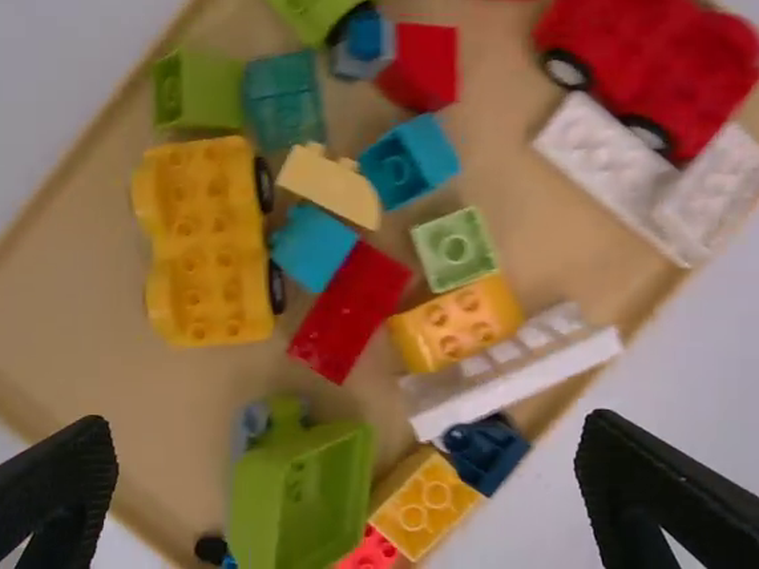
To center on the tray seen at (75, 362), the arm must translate left.
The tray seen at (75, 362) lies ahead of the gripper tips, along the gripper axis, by 15 cm.
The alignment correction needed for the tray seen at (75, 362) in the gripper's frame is 14 cm to the left and 10 cm down.
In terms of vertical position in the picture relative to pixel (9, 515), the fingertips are further up.
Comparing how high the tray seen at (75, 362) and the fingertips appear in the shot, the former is higher.
